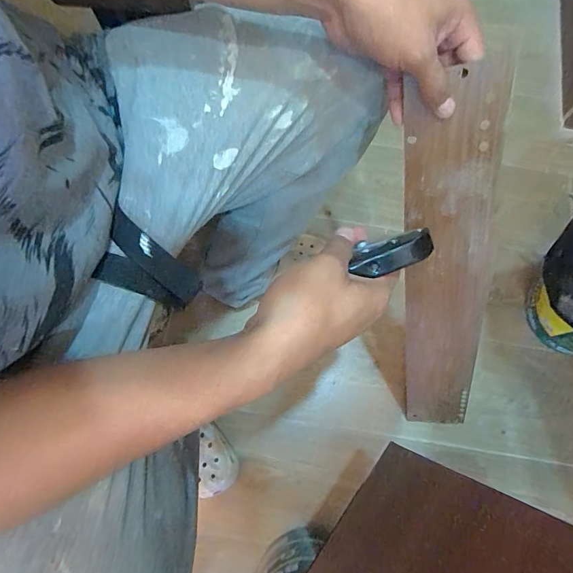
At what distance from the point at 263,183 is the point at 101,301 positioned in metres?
0.214

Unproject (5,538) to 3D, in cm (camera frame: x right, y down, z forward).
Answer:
(-18.7, 16.8, 26.6)

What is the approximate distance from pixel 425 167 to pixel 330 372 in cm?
46.7

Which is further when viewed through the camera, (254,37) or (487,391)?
(487,391)

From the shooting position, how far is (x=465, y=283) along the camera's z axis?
45.4 cm

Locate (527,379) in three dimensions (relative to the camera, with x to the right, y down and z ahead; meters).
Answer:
(0.468, 0.181, 0.748)

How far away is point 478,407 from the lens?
0.736 m

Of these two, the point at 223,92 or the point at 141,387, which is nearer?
the point at 141,387

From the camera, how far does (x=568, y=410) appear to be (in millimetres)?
731

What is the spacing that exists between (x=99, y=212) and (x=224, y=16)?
0.224 metres

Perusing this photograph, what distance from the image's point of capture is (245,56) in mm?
366

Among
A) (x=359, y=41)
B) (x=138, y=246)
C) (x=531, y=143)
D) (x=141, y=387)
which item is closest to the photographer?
(x=141, y=387)

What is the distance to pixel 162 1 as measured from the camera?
38.4cm

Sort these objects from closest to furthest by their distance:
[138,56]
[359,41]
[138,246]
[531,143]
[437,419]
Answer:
[359,41]
[138,246]
[138,56]
[437,419]
[531,143]

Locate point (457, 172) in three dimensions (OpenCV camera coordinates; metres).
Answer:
(0.163, -0.108, 0.366)

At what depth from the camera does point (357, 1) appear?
26.1 centimetres

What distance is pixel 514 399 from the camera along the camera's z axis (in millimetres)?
742

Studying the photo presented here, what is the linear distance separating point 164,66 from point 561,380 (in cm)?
84.0

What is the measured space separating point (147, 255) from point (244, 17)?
0.246 m

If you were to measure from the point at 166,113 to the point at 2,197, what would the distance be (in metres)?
0.172

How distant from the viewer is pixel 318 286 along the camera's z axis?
254 millimetres

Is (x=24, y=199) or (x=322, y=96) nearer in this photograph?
(x=24, y=199)

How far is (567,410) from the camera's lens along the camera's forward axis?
2.400 feet
